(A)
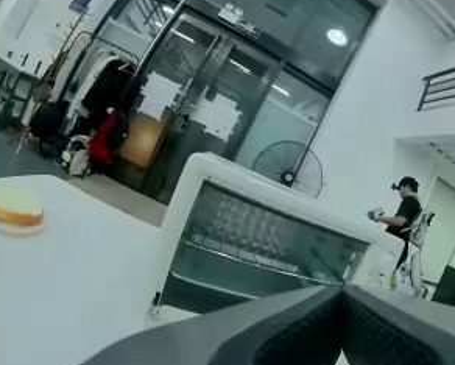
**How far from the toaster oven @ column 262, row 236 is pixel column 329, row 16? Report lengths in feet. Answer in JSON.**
{"answer_ft": 13.1}

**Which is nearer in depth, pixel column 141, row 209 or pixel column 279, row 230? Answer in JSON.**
{"answer": "pixel column 279, row 230"}

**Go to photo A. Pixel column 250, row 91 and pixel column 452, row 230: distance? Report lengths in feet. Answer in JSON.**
{"answer_ft": 15.2}

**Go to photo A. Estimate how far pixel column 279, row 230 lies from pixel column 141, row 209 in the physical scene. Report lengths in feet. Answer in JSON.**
{"answer_ft": 8.5}

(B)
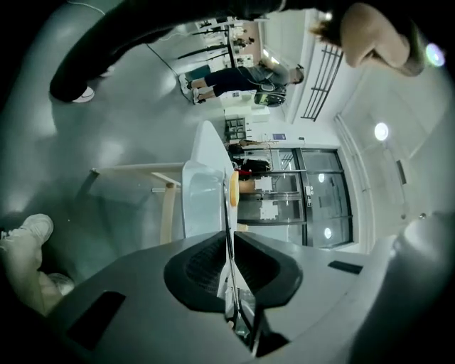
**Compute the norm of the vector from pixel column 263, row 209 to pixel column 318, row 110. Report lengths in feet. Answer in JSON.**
{"answer_ft": 13.6}

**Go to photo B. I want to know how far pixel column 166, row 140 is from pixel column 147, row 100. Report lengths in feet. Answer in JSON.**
{"answer_ft": 1.5}

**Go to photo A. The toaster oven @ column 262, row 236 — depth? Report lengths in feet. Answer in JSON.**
{"answer_ft": 2.0}

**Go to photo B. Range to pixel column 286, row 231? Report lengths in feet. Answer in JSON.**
{"answer_ft": 9.0}

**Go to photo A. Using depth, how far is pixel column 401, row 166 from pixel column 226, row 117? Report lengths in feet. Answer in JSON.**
{"answer_ft": 9.0}

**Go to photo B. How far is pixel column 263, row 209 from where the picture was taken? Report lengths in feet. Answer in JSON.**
{"answer_ft": 10.0}

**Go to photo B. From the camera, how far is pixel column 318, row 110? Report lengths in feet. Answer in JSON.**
{"answer_ft": 9.5}

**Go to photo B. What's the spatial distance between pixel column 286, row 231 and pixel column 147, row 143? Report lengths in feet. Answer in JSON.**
{"answer_ft": 11.7}

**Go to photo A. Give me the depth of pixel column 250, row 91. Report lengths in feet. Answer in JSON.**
{"answer_ft": 10.3}

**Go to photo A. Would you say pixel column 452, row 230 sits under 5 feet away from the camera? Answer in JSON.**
{"answer": false}

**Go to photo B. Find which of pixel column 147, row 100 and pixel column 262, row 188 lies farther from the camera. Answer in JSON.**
{"answer": "pixel column 262, row 188"}

